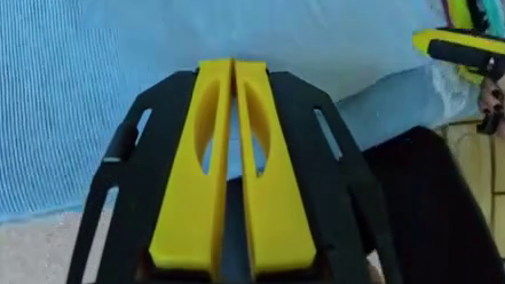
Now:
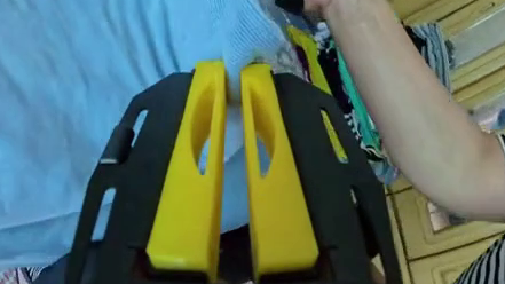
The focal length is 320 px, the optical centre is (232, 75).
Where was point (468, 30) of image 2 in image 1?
out of view
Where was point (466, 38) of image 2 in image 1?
out of view
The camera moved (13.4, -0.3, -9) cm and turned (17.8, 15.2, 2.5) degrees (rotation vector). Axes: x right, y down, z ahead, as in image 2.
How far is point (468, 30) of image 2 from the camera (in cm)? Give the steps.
Match in image 1: out of view, so can't triangulate
Estimated depth ≈ 195.6 cm
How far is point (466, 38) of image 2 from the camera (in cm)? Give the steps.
Match in image 1: out of view, so can't triangulate
Estimated depth ≈ 197.5 cm
